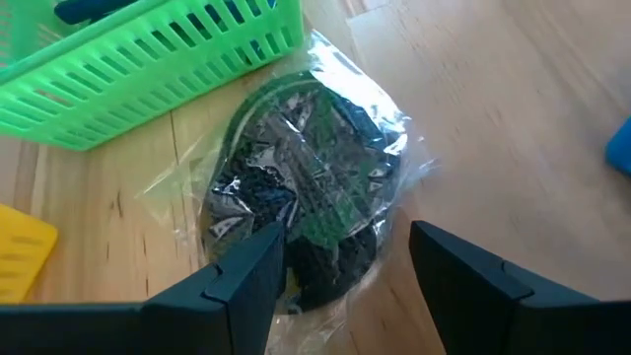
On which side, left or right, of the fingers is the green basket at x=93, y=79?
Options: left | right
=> left
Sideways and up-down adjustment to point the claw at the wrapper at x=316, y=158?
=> left: 1.2 centimetres, then up: 2.0 centimetres
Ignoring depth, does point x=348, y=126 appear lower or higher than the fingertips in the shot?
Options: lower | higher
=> higher
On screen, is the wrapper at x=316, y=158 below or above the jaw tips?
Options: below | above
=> above
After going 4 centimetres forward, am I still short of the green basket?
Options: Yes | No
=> No
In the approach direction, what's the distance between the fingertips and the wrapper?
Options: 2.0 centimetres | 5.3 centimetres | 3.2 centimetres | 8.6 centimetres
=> 2.0 centimetres
